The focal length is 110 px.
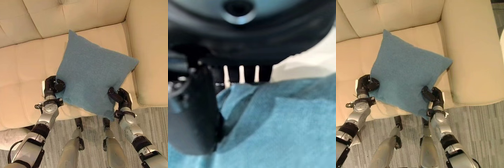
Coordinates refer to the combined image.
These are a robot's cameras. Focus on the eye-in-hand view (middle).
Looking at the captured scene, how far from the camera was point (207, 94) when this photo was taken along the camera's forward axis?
71 mm

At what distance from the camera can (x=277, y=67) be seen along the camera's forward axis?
210mm

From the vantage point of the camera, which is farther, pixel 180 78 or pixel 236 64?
pixel 236 64

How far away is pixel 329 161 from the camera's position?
0.266ft

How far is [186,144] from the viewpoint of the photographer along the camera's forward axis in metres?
0.080

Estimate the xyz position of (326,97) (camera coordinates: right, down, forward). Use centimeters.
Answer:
(6.8, 1.3, 9.9)

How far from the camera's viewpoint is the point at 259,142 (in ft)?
0.334

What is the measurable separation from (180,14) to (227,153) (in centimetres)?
11.8

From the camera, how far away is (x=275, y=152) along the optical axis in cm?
9.6

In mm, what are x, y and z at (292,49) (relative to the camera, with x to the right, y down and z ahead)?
(23, -20, 63)

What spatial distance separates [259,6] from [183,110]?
0.212 feet

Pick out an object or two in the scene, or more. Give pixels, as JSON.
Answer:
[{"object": "blue cloth", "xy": [293, 130]}]

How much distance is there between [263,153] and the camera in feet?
0.324

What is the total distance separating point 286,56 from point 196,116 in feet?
0.231

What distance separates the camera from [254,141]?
10.3cm

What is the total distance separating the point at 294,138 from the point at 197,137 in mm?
81

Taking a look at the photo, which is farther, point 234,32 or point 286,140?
point 286,140

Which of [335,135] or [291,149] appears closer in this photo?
[335,135]
